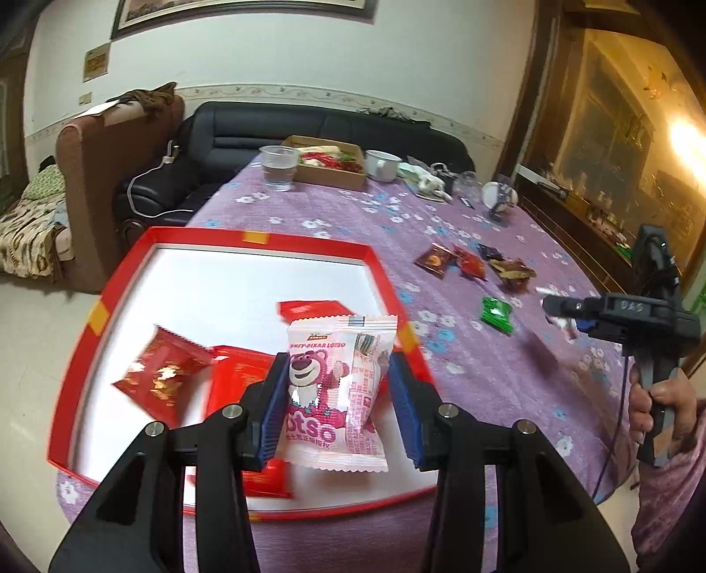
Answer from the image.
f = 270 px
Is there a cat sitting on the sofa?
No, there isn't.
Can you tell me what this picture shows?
A gripper holds a pink bear-themed snack packet over a red-rimmed white tray on a purple floral tablecloth, with a black sofa behind and another handheld gripper at the right.
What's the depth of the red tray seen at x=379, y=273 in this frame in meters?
roughly 0.293 meters
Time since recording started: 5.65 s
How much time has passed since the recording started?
5.65 s
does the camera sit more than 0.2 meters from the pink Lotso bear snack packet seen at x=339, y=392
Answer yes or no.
no
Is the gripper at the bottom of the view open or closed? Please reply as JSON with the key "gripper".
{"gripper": "closed on a packet"}
